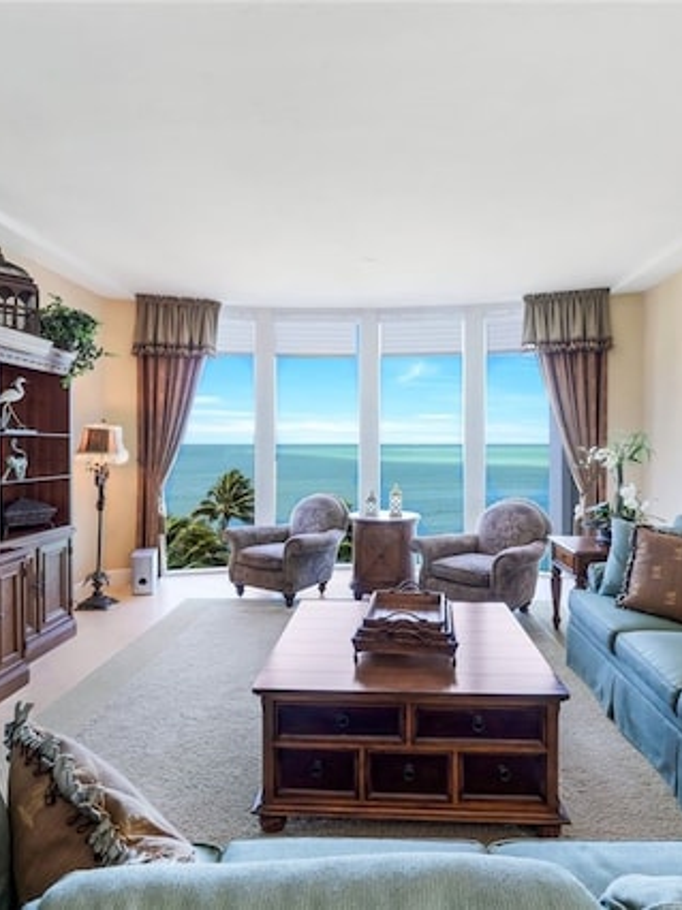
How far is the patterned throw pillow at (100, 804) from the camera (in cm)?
86.5
